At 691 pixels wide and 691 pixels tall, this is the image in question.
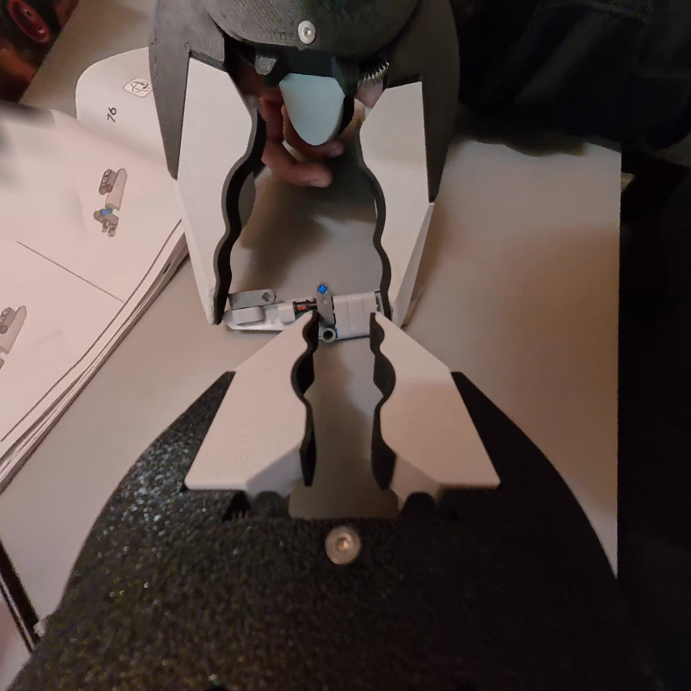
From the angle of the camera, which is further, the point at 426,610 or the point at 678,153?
the point at 678,153

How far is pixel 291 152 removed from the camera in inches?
7.79

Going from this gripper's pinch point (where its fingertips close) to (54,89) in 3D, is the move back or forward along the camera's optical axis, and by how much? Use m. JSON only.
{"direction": "forward", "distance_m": 0.058}

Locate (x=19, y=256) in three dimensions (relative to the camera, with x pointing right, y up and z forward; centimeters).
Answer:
(-18.7, 5.1, 16.7)

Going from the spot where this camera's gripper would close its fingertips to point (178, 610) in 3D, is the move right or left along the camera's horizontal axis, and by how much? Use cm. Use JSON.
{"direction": "left", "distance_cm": 2.5}

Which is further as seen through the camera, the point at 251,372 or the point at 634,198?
the point at 634,198

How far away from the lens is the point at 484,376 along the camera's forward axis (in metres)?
0.159

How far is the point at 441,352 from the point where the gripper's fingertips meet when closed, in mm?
58

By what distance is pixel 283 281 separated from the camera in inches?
6.80

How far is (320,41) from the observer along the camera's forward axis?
9.8 centimetres

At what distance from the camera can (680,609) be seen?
4.65 inches

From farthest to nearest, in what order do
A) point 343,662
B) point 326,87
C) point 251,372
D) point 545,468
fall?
point 326,87
point 251,372
point 545,468
point 343,662

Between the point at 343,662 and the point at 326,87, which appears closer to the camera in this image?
the point at 343,662

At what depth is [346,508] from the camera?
13.8 cm

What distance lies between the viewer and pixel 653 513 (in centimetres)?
13.3

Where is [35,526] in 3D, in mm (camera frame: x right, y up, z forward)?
(-140, -82, 131)

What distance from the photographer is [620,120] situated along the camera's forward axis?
191 millimetres

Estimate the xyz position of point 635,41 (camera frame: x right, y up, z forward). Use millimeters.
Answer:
(154, 162, 154)

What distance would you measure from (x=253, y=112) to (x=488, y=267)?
0.148m

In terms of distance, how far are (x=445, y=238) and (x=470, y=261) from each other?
0.85 inches

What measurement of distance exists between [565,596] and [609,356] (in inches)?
6.69

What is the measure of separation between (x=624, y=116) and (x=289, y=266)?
237mm

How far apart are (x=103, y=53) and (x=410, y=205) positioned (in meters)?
0.290

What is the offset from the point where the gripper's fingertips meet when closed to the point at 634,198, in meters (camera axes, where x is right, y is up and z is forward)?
(0.206, 0.091, 0.054)

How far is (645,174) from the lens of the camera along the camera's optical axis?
0.674 feet

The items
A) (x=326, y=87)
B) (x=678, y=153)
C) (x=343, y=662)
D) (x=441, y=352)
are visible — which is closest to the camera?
(x=343, y=662)

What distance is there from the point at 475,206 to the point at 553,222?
0.171 feet
